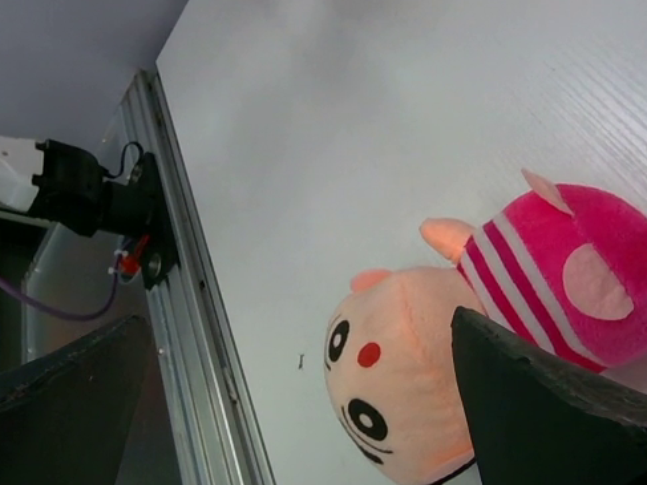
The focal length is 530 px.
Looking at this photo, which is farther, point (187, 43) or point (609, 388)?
point (187, 43)

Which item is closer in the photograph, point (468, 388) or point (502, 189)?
point (468, 388)

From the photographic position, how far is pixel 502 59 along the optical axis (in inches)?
13.11

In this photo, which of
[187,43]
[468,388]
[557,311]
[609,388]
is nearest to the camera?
[609,388]

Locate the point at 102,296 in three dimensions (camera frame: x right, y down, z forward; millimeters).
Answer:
(-323, 80, 761)

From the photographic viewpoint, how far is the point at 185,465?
1.648ft

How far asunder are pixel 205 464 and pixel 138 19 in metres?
0.624

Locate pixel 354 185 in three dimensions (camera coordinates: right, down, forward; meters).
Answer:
(0.024, -0.044, 0.411)

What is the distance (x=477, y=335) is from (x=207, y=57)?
24.26 inches

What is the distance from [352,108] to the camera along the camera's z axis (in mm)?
431

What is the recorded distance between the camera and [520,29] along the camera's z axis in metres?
0.327

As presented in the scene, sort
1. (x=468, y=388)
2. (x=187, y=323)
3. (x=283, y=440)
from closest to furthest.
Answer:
1. (x=468, y=388)
2. (x=283, y=440)
3. (x=187, y=323)

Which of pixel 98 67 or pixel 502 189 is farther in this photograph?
pixel 98 67

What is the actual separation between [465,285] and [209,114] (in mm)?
462

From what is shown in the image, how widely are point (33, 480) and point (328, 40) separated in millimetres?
449

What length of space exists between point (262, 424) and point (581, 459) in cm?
38.7

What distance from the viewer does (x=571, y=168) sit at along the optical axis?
0.285m

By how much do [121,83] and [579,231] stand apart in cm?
78.8

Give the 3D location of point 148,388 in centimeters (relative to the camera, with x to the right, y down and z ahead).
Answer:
(-20.2, 16.8, 59.6)

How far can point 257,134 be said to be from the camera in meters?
0.533

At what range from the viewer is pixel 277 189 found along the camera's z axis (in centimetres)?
48.8

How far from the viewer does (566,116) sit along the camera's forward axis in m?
0.294

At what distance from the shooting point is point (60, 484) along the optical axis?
9.6 cm
